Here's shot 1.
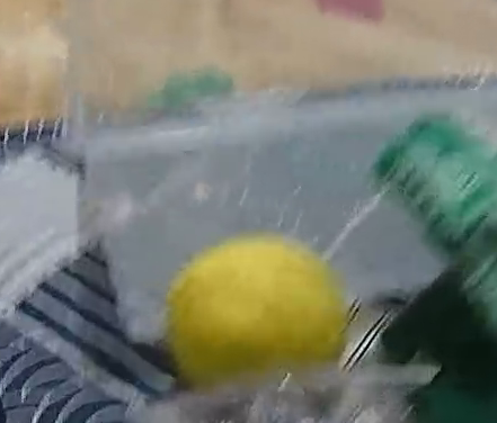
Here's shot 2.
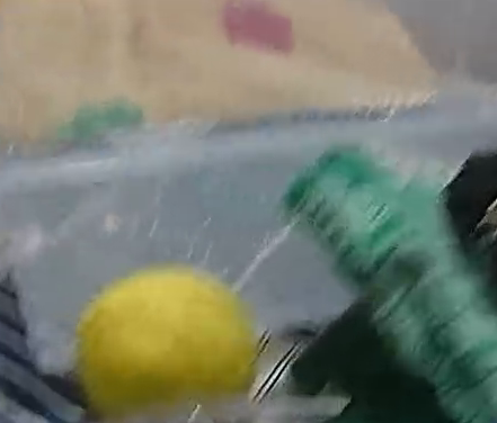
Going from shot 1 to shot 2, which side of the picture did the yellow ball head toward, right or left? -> left
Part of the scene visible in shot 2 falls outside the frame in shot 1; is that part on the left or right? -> right
